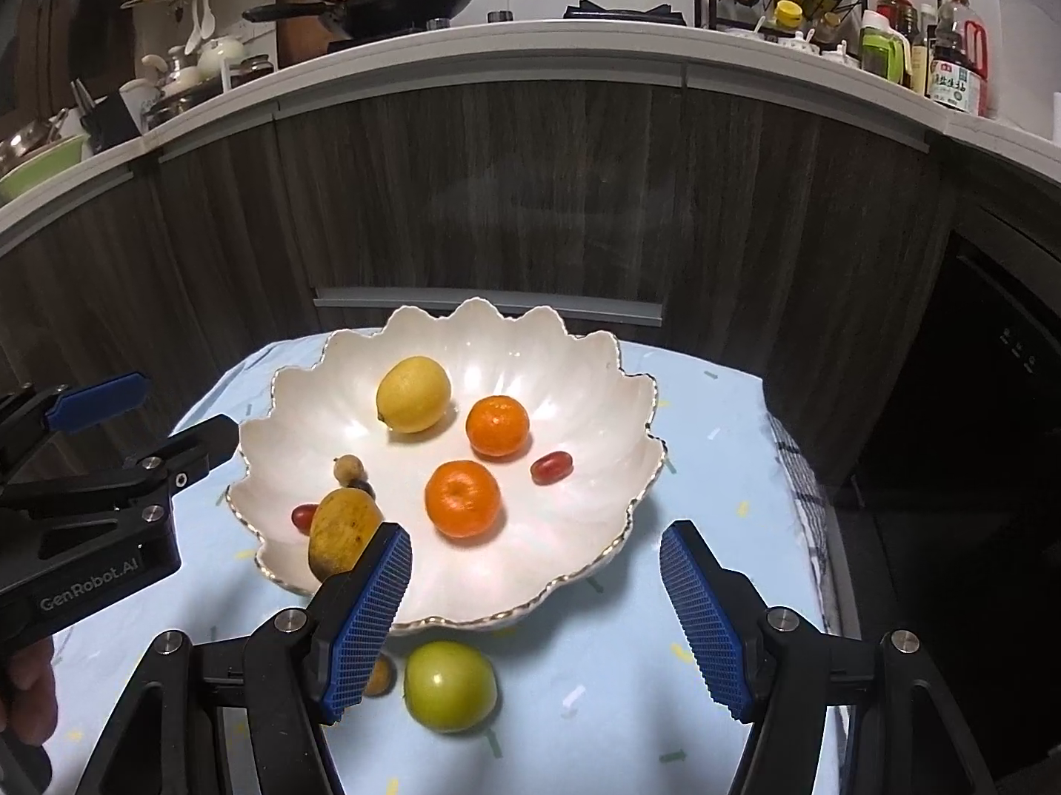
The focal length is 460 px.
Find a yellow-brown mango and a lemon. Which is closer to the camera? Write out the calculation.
Yellow-brown mango: pixel (342, 534), depth ≈ 23.1 cm
Lemon: pixel (413, 394), depth ≈ 32.1 cm
Compare the depths: 23.1 < 32.1
Closer to the camera: yellow-brown mango
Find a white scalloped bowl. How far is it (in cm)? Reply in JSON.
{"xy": [573, 541], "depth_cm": 26.3}
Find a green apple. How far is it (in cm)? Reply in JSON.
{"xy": [449, 686], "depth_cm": 17.4}
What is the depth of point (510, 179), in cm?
54.4
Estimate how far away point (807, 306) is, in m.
0.562
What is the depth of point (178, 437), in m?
0.121
